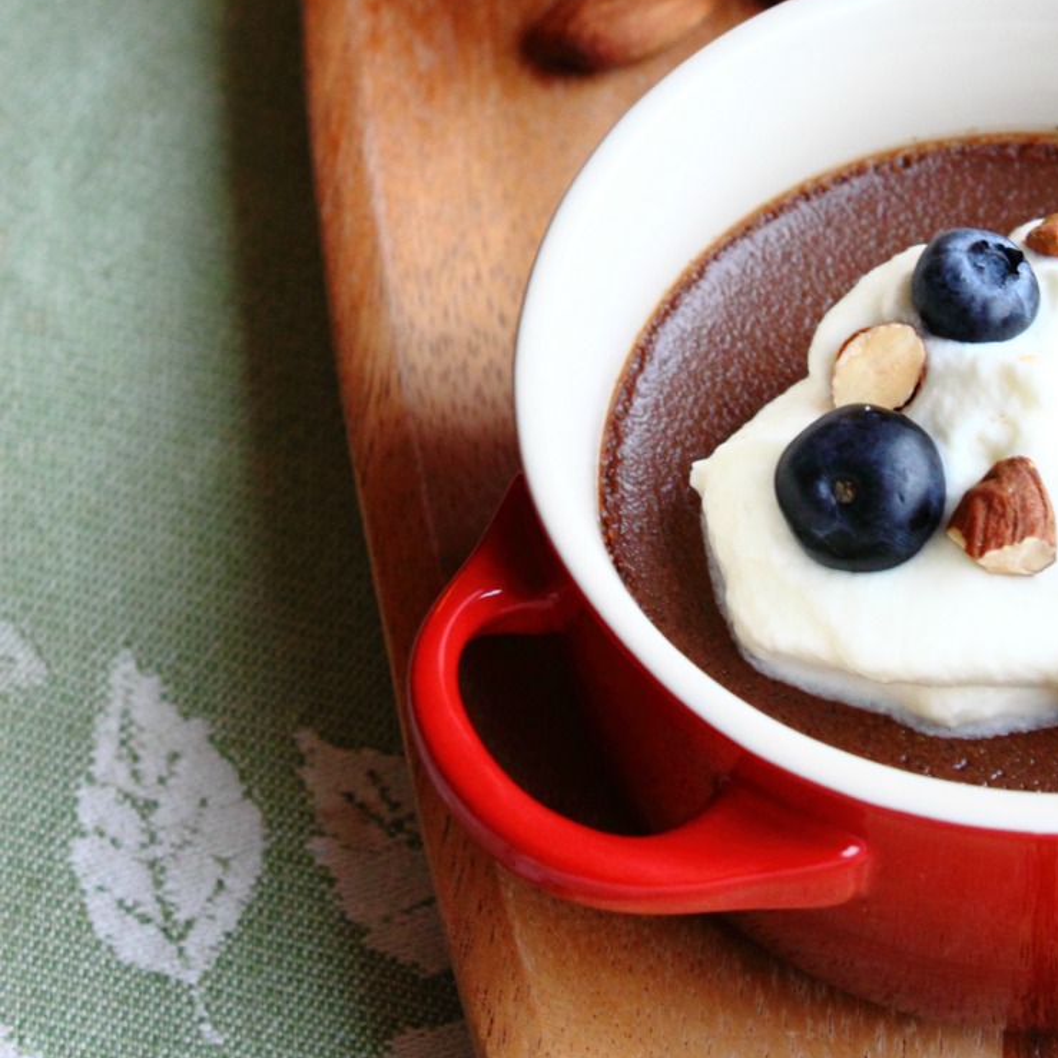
**Question:** How far off is the spot at pixel 404,252 from the red ceramic pot handle at 564,846 (centimetres)? Format: JSON
**Answer:** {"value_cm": 9.3}

**Question:** Is the whole almond at 619,23 further back in the scene than the blueberry at 862,487? Format: JSON
**Answer:** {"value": true}

**Question:** What's the range from the camera to the red ceramic pot handle at 564,846 (centimetres)? Format: JSON
**Answer:** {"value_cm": 29.0}

